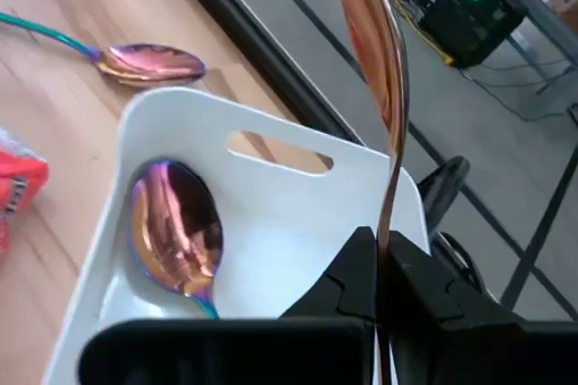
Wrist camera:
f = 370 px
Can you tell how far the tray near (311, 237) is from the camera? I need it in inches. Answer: 9.3 in.
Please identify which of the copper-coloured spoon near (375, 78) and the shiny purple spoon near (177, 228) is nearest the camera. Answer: The copper-coloured spoon.
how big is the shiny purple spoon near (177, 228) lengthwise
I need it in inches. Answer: 2.4 in.
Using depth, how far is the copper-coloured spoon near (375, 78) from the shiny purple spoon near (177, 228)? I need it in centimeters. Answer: 11.6 cm.
